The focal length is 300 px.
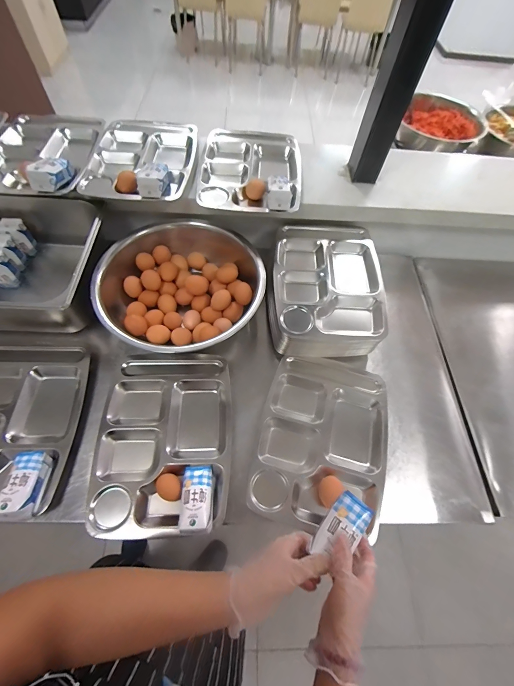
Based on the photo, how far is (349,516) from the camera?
1.393 feet

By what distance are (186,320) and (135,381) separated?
0.578ft

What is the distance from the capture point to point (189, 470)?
0.543 meters

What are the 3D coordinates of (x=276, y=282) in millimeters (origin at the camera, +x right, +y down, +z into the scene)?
(46, -144, 707)

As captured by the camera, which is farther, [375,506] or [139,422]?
[139,422]

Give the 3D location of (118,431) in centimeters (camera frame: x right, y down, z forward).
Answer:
(-27.3, 17.4, 59.1)

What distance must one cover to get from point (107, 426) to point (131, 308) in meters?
0.264

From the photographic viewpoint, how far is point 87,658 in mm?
289

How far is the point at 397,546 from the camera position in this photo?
1.268 metres

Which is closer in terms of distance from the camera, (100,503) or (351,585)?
(351,585)

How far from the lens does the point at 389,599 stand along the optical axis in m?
1.213

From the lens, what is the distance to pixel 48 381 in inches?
24.62

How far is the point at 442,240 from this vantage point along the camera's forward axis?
0.851 m

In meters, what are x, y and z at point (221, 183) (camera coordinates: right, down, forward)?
(-0.090, -0.408, 0.766)

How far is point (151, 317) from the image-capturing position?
2.303ft

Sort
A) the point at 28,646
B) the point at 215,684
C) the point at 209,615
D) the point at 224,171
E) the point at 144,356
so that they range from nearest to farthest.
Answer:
the point at 28,646 < the point at 209,615 < the point at 215,684 < the point at 144,356 < the point at 224,171

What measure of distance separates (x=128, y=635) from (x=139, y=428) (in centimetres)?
33.7

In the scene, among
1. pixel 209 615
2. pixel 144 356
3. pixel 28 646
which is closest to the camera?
pixel 28 646

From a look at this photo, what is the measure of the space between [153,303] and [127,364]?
16.3cm

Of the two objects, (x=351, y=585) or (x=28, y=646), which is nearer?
(x=28, y=646)

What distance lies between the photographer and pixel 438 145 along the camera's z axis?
115.6 centimetres

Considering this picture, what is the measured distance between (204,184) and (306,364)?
1.623 feet

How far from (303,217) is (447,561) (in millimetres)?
1427
